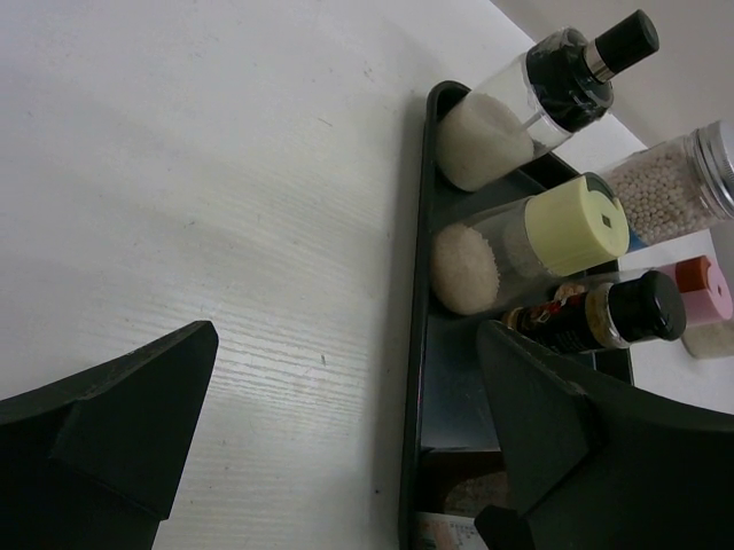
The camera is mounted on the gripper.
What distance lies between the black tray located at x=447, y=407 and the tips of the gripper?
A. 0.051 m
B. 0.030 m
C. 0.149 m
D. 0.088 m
C
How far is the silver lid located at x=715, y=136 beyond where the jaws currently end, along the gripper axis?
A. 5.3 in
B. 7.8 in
A
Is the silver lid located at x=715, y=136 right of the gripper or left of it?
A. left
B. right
B
